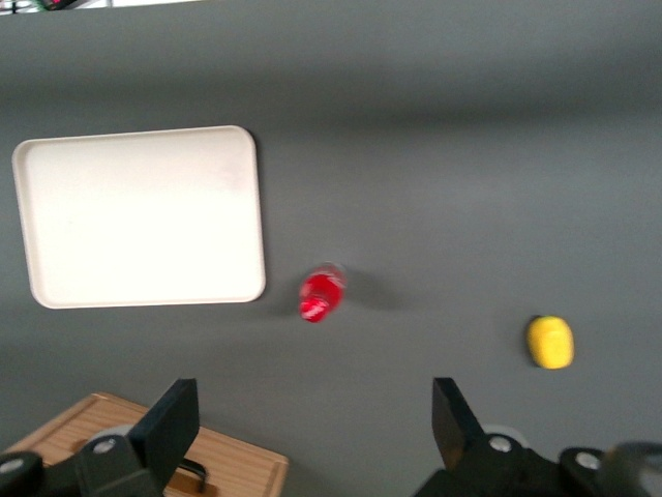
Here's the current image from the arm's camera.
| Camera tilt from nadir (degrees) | 8 deg |
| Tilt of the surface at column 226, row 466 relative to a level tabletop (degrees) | 89 deg |
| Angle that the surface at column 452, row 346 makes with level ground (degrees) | 0 deg |
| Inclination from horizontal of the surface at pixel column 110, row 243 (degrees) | 0 deg |
